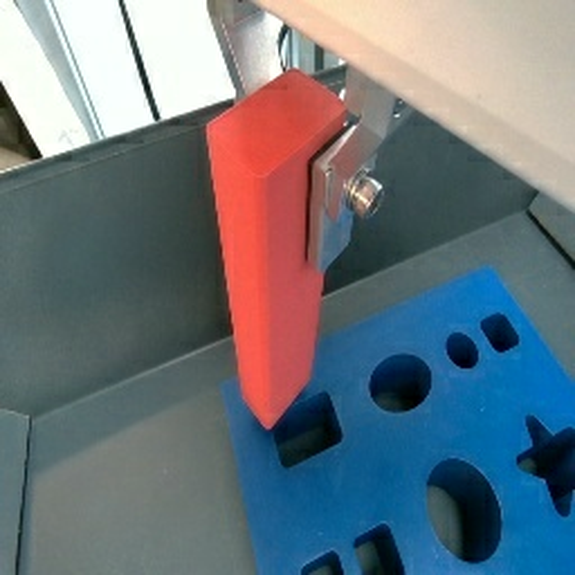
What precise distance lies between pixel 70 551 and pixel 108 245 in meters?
0.17

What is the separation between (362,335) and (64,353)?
9.27 inches

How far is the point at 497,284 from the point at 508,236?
11.5 centimetres

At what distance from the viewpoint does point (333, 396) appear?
241 millimetres

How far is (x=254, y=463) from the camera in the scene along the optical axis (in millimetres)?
223

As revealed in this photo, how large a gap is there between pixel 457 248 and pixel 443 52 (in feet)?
1.08

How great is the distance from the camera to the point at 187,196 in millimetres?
258

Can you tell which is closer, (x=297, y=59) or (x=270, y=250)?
(x=270, y=250)

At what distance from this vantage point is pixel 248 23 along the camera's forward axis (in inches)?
4.62

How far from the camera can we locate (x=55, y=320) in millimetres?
264

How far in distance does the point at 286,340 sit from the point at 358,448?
0.09m

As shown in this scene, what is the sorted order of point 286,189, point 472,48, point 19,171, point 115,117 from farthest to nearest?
point 115,117 → point 19,171 → point 286,189 → point 472,48

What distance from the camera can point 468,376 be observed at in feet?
0.80

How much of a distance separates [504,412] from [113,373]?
0.989 ft

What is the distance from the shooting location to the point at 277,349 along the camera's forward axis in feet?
0.55

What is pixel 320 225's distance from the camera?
0.415ft

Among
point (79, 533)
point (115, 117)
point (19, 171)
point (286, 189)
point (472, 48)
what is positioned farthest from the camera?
point (115, 117)

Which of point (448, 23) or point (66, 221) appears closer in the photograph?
point (448, 23)

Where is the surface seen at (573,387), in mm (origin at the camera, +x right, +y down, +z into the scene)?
(199, 51, 236)

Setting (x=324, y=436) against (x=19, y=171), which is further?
(x=324, y=436)

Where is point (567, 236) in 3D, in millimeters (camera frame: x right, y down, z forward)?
(284, -38, 345)

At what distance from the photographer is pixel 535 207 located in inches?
14.46

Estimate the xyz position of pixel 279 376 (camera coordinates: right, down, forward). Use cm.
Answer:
(-0.1, 3.5, 18.4)
